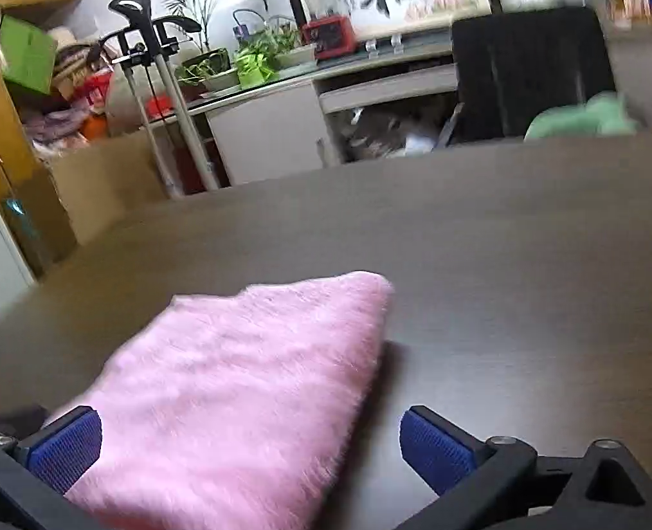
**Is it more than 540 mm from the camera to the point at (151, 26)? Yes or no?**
yes

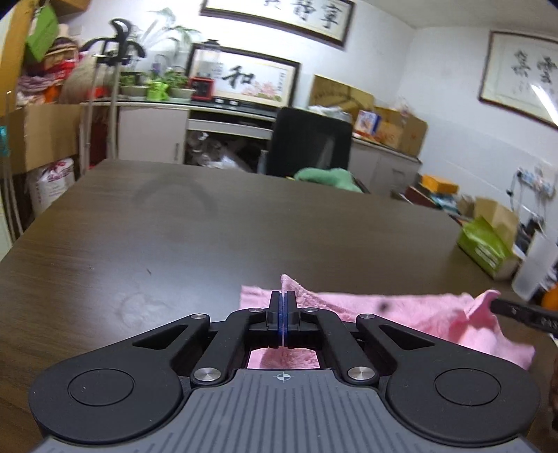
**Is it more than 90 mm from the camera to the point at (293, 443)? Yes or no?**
no

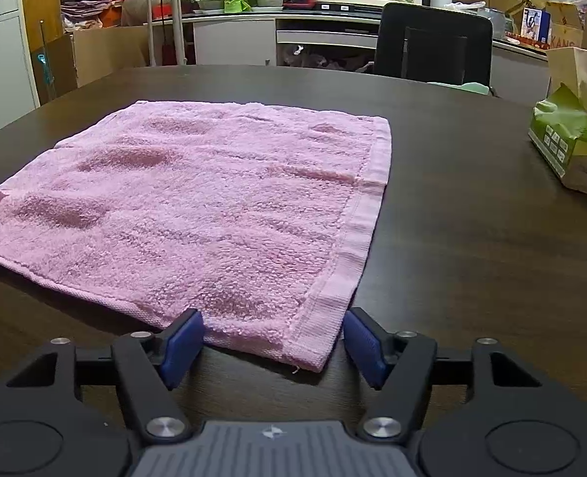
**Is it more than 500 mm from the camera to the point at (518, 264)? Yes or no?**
no

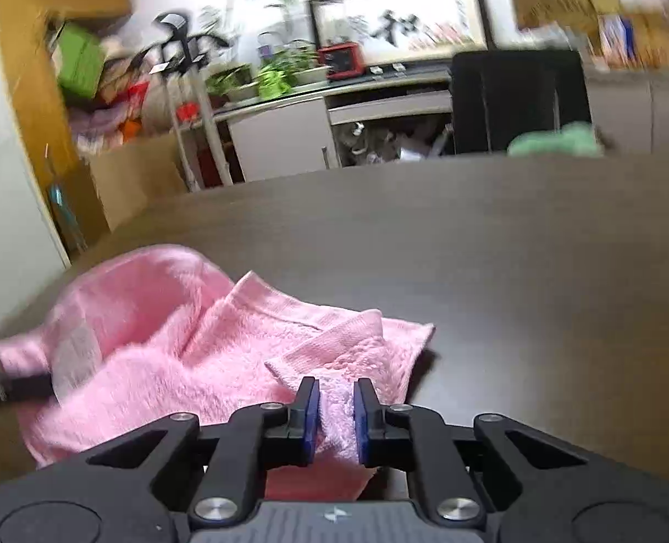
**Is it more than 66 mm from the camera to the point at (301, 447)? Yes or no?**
yes

